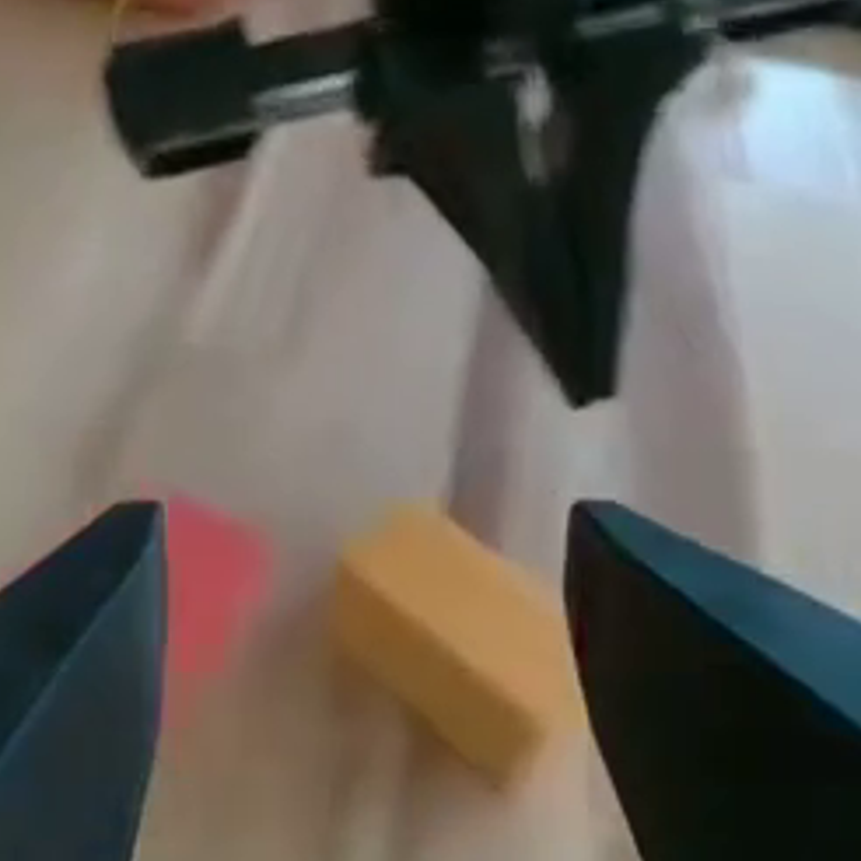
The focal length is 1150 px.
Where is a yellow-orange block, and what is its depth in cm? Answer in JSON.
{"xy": [442, 614], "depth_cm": 25.4}
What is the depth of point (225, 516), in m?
0.303
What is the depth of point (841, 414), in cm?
35.9
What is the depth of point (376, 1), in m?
0.246
